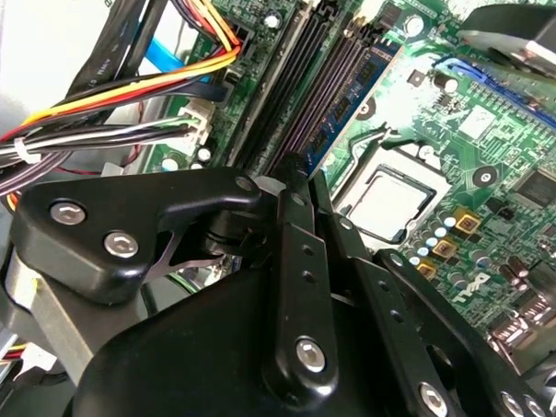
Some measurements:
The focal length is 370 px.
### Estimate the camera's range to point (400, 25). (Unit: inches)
5.9 in

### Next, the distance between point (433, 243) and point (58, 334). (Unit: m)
0.182 m

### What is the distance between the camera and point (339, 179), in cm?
18.6 cm

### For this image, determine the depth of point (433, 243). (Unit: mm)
200 mm

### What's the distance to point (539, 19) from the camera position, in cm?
9.4 cm

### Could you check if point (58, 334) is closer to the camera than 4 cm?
no

